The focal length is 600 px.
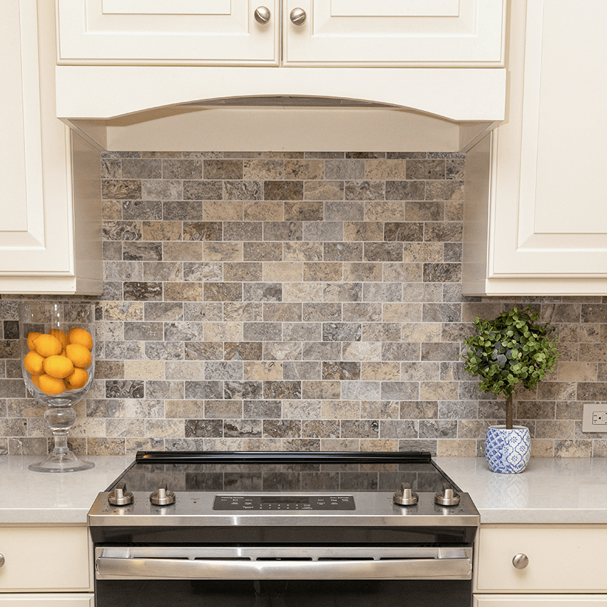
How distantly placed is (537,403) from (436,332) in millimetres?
379

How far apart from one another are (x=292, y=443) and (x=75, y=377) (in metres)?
0.66

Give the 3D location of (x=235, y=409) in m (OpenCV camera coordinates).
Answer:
(-0.20, 0.32, 1.79)

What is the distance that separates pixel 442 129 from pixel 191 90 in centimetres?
77

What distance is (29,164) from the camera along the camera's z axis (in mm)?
1447

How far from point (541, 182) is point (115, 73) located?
3.42 ft

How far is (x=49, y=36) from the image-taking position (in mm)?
1428

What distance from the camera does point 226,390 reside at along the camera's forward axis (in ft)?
5.87

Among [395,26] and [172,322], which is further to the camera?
[172,322]

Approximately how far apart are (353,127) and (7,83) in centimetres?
91

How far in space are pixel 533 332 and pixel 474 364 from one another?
0.66ft

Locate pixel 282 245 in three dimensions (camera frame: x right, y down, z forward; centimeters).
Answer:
(-6, -17, 178)

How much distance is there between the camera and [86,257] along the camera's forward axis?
159 cm

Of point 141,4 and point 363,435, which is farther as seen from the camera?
point 363,435

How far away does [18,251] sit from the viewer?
4.78 feet

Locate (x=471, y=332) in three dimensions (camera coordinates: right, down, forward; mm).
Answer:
(503, 88, 1806)

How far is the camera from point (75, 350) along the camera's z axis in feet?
5.18

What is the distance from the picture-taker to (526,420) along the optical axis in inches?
71.9

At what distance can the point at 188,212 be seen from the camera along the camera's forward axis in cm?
177

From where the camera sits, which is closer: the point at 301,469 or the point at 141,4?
the point at 141,4

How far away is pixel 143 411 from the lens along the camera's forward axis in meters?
1.79
